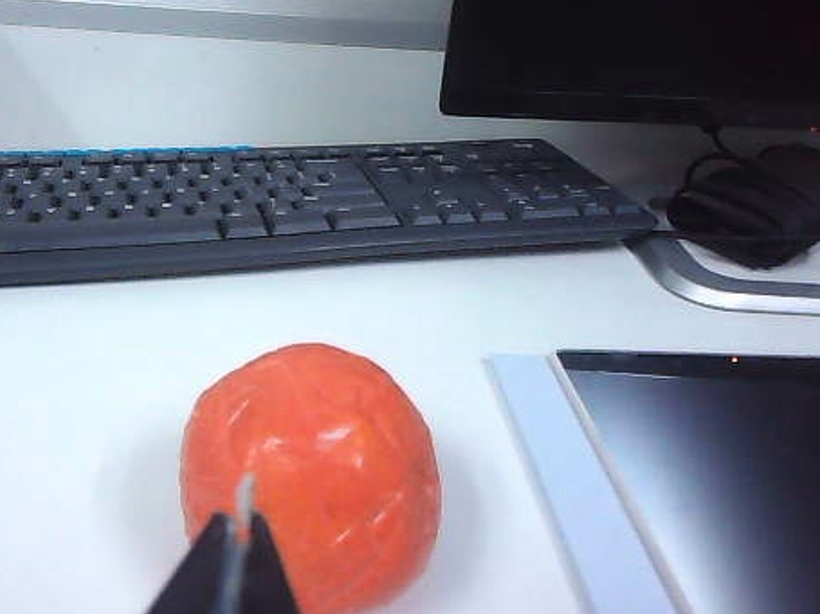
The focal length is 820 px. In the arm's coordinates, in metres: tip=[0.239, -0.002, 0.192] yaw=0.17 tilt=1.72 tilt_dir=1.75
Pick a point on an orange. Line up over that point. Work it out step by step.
Orange: pixel (314, 472)
Going straight down, the gripper lands: below the image
Error right in the image ≈ 0.011 m
Error up in the image ≈ 0.100 m
Image right, in the arm's axes = (cos(yaw), sin(yaw)) = (cos(0.17), sin(0.17)) = (0.986, 0.169)
Image up, in the arm's axes = (-sin(yaw), cos(yaw)) = (-0.169, 0.986)
Move = error right × image right + error up × image up = 0.011 × (0.986, 0.169) + 0.100 × (-0.169, 0.986) = (-0.006, 0.100) m
New position = tip + move = (0.239, -0.002) + (-0.006, 0.100) = (0.233, 0.098) m
Distance to move = √((-0.006)² + 0.100²) = 0.100 m
Lined up to begin with (within 0.02 m)? 0.100 ≥ 0.02, so no
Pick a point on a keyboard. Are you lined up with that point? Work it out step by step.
Keyboard: pixel (217, 202)
Going straight down, the gripper lands: below the image
Error right in the image ≈ -0.045 m
Error up in the image ≈ 0.347 m
Image right, in the arm's axes = (cos(yaw), sin(yaw)) = (cos(0.17), sin(0.17)) = (0.986, 0.169)
Image up, in the arm's axes = (-sin(yaw), cos(yaw)) = (-0.169, 0.986)
Move = error right × image right + error up × image up = -0.045 × (0.986, 0.169) + 0.347 × (-0.169, 0.986) = (-0.103, 0.335) m
New position = tip + move = (0.239, -0.002) + (-0.103, 0.335) = (0.136, 0.333) m
Distance to move = √((-0.103)² + 0.335²) = 0.350 m
Lined up (within 0.02 m)? 0.350 ≥ 0.02, so no
